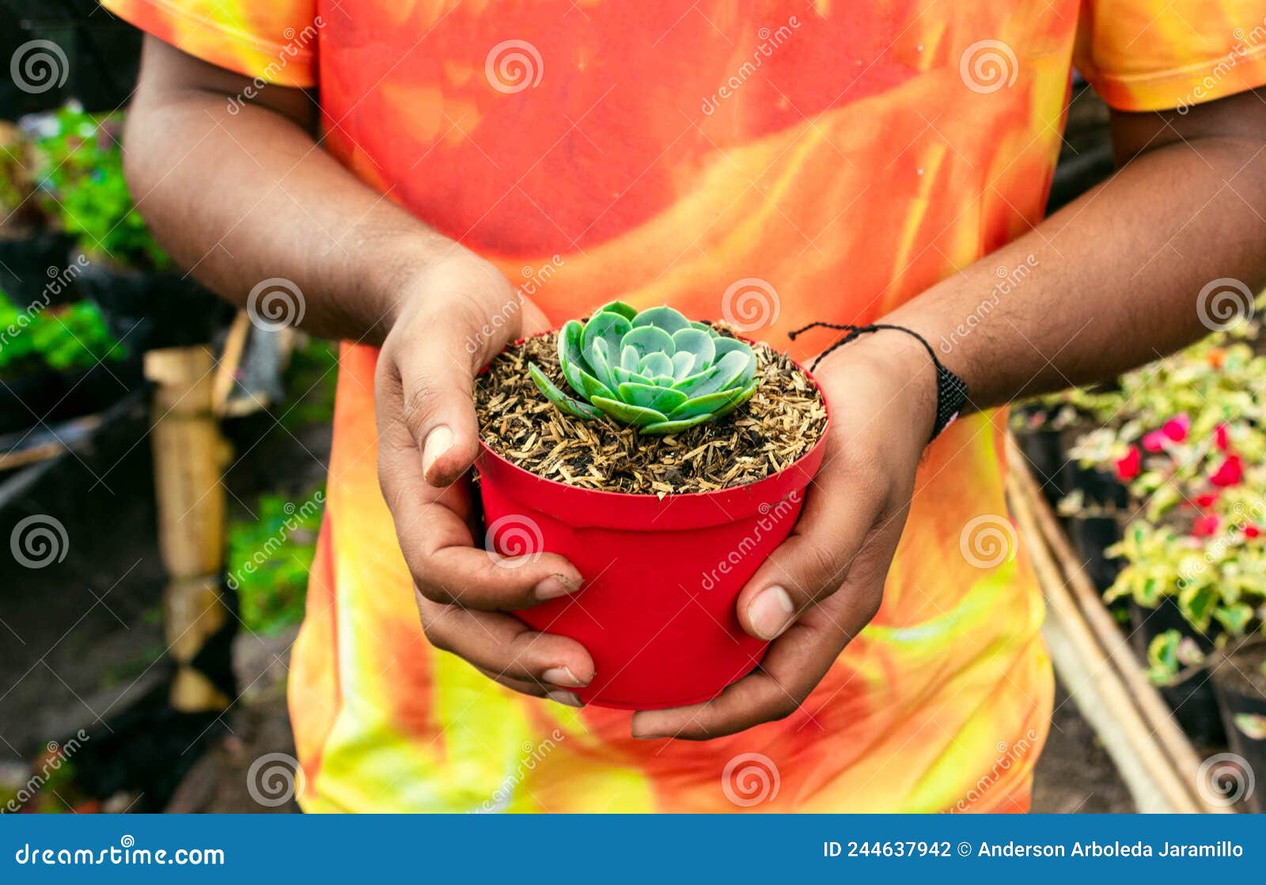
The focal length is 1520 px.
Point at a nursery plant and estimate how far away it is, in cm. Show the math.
Location: (646, 488)
Edge pixels: (627, 305), (669, 704)
Size in the image = sqrt((669 - 627)**2 + (704 - 305)**2) = 401 px
Actual size ~ 15.3 cm
Depth = focal length * actual size / size in the image = 1520 * 15.3 / 401 = 58.0 cm
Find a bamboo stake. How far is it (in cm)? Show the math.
Location: (189, 514)
Edge pixels: (181, 347), (196, 709)
Size in the image = sqrt((196 - 181)**2 + (709 - 347)**2) = 362 px
Actual size ~ 28.8 cm
Depth = focal length * actual size / size in the image = 1520 * 28.8 / 362 = 120.9 cm
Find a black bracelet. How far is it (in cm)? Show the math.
Location: (943, 375)
Edge pixels: (809, 323), (965, 401)
Size in the image = sqrt((965 - 809)**2 + (401 - 323)**2) = 174 px
Actual size ~ 7.2 cm
Depth = focal length * actual size / size in the image = 1520 * 7.2 / 174 = 62.9 cm
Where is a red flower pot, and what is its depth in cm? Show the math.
Location: (649, 574)
Edge pixels: (491, 538), (737, 594)
Size in the image = sqrt((737 - 491)**2 + (594 - 538)**2) = 252 px
Actual size ~ 9.6 cm
Depth = focal length * actual size / size in the image = 1520 * 9.6 / 252 = 57.9 cm
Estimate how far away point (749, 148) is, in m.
0.622
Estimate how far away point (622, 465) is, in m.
0.577
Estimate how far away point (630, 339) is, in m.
0.588
